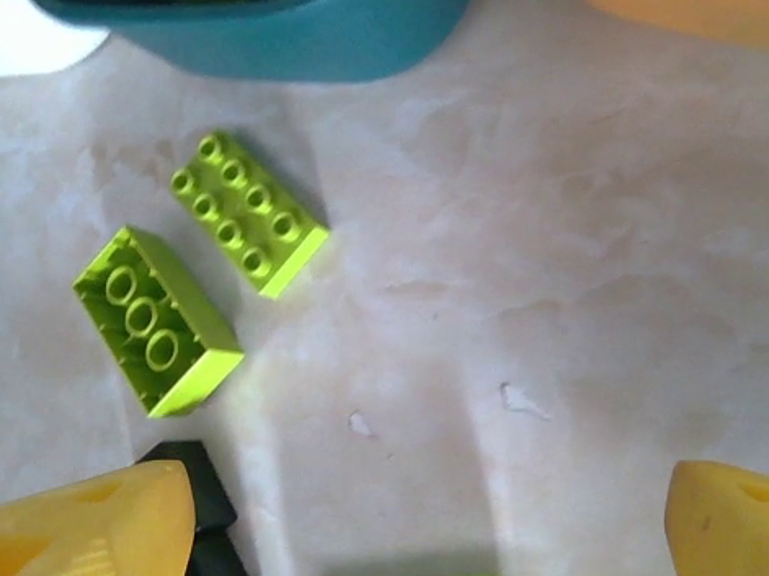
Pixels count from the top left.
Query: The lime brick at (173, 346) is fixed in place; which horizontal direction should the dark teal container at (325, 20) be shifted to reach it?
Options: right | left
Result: left
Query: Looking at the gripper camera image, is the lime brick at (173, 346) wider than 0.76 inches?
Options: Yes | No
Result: Yes
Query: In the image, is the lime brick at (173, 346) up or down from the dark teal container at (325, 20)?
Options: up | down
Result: down
